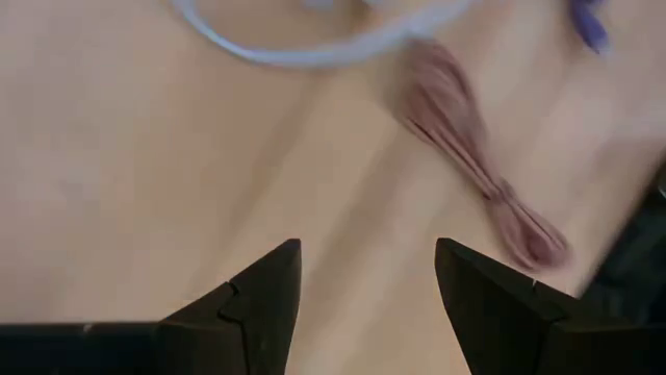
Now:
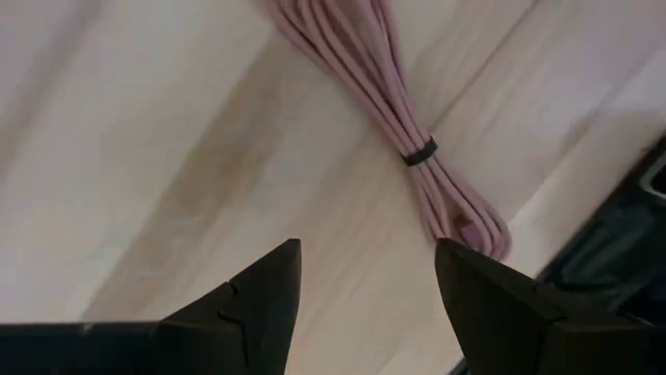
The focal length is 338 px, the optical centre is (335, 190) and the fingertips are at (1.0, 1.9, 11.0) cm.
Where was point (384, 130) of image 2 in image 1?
[474, 181]
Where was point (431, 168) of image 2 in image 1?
[507, 202]
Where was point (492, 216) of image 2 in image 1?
[556, 232]
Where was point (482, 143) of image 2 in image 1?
[540, 178]
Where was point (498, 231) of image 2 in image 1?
[561, 243]
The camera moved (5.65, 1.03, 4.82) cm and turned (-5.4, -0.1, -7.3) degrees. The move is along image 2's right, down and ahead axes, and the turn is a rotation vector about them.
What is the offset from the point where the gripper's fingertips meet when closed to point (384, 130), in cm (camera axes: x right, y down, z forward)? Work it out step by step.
Match in image 1: (474, 181)
Lens distortion: small
With the camera's turn undone = (474, 181) rotated by (5.4, 0.1, 7.3) degrees = (477, 167)
Parallax in x = 477 - 384 = 93 px
Pixels from centre = 477 - 335 = 142 px
Depth = (focal length * move right - pixels from centre * move ahead) / parallax = (338 * 5.65 - 142 * 4.82) / 93 = (1909.7 - 684.44) / 93 = 1225.26 / 93 = 13.2 cm
Right of the camera = (x - centre x) * depth / focal length = (384 - 335) * 13.2 / 338 = 1.9 cm
Down from the camera = (y - centre y) * depth / focal length = (130 - 190) * 13.2 / 338 = -2.3 cm
Offset = (right, down, depth) - fingertips = (1.9, -2.3, 13.2) - (1.0, 1.9, 11.0) = (0.9, -4.2, 2.2) cm
If I closed now, would that point be between the fingertips? no
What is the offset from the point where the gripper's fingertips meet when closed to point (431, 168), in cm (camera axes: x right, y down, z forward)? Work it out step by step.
Match in image 1: (507, 202)
Lens distortion: small
With the camera's turn undone = (507, 202) rotated by (5.4, 0.1, 7.3) degrees = (507, 192)
Parallax in x = 507 - 431 = 76 px
Pixels from centre = 507 - 335 = 172 px
Depth = (focal length * move right - pixels from centre * move ahead) / parallax = (338 * 5.65 - 172 * 4.82) / 76 = (1909.7 - 829.04) / 76 = 1080.66 / 76 = 14.2 cm
Right of the camera = (x - centre x) * depth / focal length = (431 - 335) * 14.2 / 338 = 4.0 cm
Down from the camera = (y - centre y) * depth / focal length = (168 - 190) * 14.2 / 338 = -0.9 cm
Offset = (right, down, depth) - fingertips = (4.0, -0.9, 14.2) - (1.0, 1.9, 11.0) = (3.0, -2.8, 3.2) cm
If I closed now, would that point be between the fingertips? no
